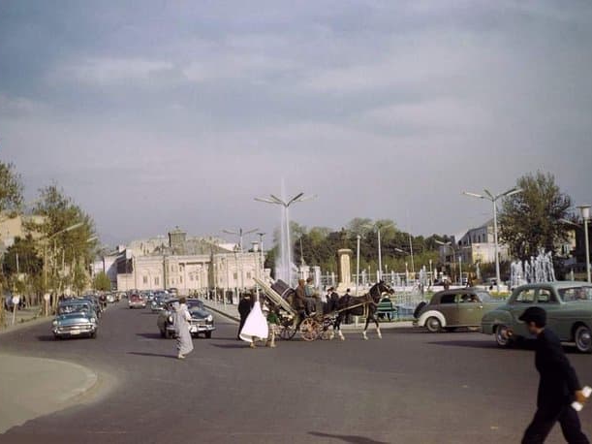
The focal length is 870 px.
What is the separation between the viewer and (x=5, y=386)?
18093mm

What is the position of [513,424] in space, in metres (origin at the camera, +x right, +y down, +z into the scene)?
(2.91, 2.71, 11.63)

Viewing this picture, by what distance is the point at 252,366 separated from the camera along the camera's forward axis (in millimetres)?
21490

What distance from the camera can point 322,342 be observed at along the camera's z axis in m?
29.7

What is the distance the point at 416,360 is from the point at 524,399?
7.56 metres

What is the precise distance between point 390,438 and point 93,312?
3144cm

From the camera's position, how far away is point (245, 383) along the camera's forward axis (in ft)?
58.5

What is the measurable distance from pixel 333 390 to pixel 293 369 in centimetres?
437

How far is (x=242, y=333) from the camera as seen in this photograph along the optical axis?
2831cm

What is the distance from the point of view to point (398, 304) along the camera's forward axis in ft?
166

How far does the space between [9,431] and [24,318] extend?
5807 cm

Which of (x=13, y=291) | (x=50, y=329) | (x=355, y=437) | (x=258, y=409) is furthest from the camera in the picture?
(x=13, y=291)

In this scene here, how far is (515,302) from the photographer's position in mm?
23923

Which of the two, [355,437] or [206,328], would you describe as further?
[206,328]

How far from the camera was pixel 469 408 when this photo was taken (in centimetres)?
1312

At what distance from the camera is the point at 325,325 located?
3092 centimetres

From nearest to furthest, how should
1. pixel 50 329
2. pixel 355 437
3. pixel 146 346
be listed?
1. pixel 355 437
2. pixel 146 346
3. pixel 50 329

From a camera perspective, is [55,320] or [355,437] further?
[55,320]

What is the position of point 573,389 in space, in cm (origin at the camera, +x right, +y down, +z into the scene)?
(263, 159, 825)

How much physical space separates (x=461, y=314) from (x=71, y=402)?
18.7 metres

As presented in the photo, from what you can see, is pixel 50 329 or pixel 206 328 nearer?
pixel 206 328

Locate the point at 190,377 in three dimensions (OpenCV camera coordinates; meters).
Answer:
(-2.36, 3.47, 19.45)

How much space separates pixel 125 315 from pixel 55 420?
55.1 m
